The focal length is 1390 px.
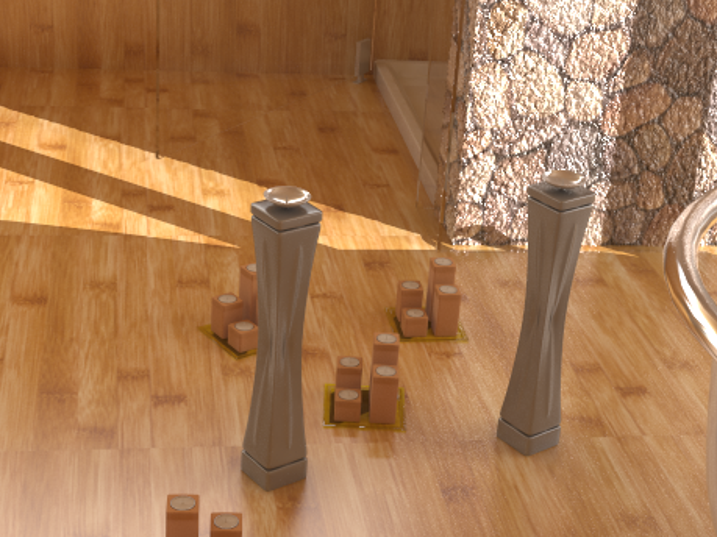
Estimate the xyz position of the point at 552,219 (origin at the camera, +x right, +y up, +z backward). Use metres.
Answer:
(0.30, 0.08, -2.12)

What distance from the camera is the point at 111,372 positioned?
2.45m

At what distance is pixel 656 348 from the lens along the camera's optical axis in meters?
2.67

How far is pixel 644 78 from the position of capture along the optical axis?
2.90m

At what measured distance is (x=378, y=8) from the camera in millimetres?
4042

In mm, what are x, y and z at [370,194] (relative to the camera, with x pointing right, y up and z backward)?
(30, 176, -3280)

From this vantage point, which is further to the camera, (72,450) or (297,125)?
(297,125)

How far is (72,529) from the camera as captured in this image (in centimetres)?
204

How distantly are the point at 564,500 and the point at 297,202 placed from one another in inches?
25.4

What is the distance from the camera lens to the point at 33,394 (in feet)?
7.77

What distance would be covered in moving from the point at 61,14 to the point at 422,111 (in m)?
1.06

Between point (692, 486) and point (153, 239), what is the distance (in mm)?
1287

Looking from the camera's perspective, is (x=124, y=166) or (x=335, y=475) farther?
(x=124, y=166)

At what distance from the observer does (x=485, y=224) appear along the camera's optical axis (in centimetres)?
300

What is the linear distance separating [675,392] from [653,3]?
0.83 m

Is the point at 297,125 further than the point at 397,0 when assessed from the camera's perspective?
No

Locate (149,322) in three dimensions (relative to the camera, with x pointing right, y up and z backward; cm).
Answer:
(-40, -10, -263)

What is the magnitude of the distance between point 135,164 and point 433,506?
4.93 feet

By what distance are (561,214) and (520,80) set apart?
2.68 ft

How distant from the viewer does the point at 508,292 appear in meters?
2.85

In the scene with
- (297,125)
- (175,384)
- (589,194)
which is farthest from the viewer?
(297,125)

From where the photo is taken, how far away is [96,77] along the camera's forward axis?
393 cm

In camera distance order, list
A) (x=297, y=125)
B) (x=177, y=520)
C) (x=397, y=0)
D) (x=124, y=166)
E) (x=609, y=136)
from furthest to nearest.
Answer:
(x=397, y=0), (x=297, y=125), (x=124, y=166), (x=609, y=136), (x=177, y=520)
